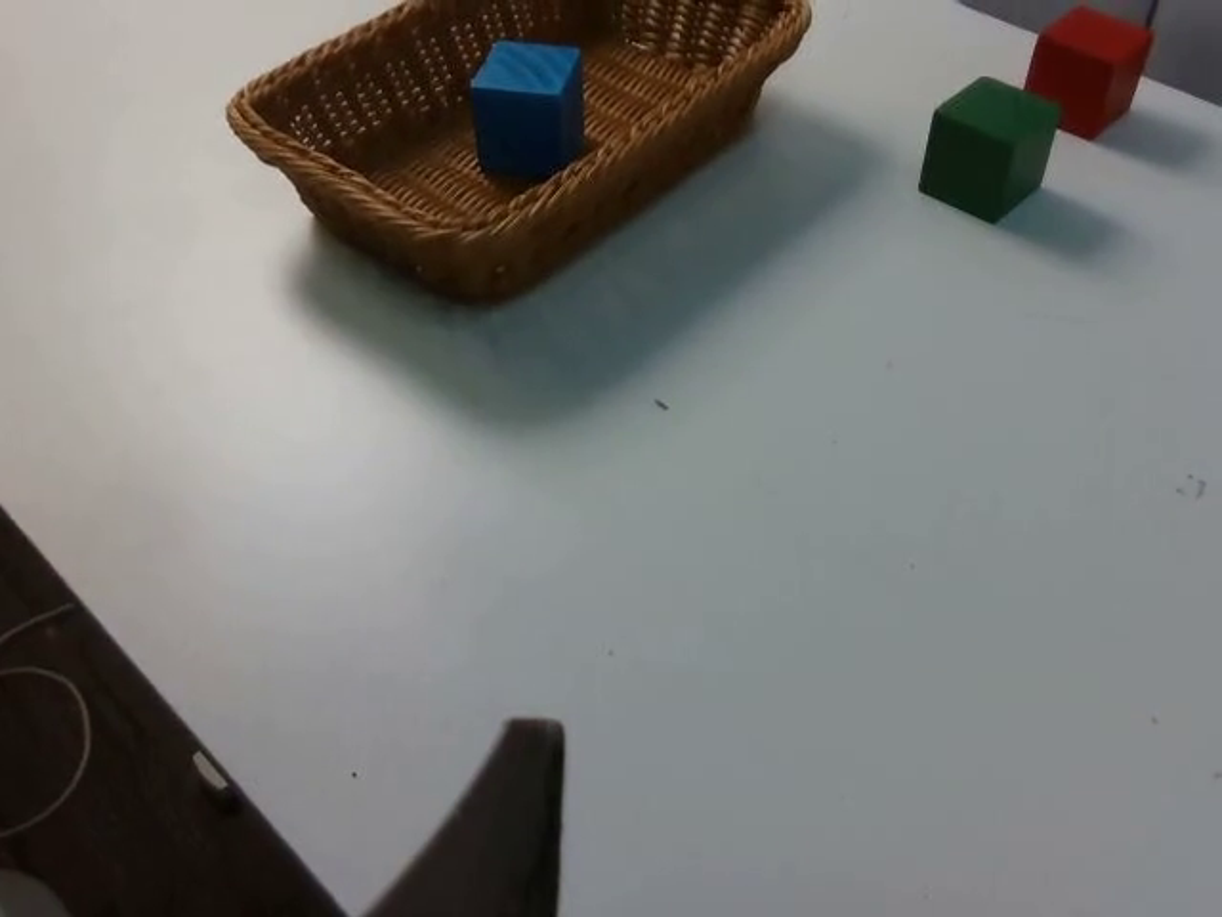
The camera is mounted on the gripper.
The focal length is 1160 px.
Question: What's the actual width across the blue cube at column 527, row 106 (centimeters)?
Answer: 6.0 cm

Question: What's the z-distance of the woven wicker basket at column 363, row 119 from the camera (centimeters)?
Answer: 66.7 cm

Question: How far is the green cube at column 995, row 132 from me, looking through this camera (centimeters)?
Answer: 60.7 cm

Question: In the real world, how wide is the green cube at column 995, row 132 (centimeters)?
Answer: 6.8 cm

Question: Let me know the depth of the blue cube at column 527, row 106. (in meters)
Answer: 0.619 m

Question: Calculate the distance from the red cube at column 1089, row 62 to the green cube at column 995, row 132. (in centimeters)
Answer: 10.8 cm

